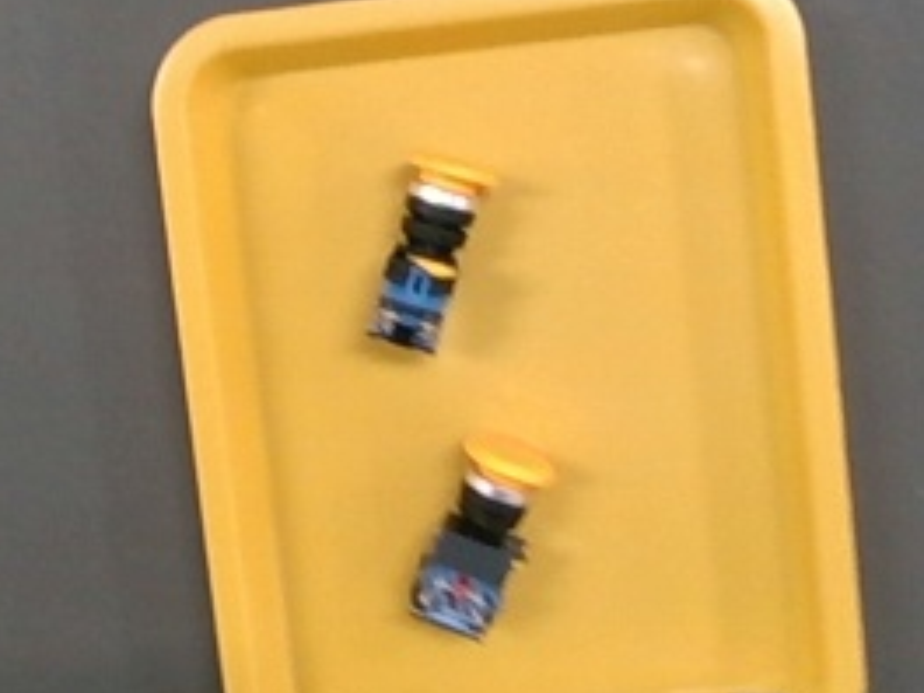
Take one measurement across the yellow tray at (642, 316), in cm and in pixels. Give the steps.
True size ≈ 26.4 cm
Edges: (193, 426), (829, 352)
Size in the image = √((829 − 193)² + (426 − 352)²) = 640 px
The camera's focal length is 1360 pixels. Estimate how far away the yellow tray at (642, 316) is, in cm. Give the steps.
Depth = focal length × true size ÷ size in the image = 1360 × 26.4 ÷ 640 = 56.1 cm
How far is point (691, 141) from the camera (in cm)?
57.2
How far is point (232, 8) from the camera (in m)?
0.585
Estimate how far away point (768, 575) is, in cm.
58.2
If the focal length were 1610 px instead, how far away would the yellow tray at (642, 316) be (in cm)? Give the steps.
Depth = focal length × true size ÷ size in the image = 1610 × 26.4 ÷ 640 = 66.4 cm
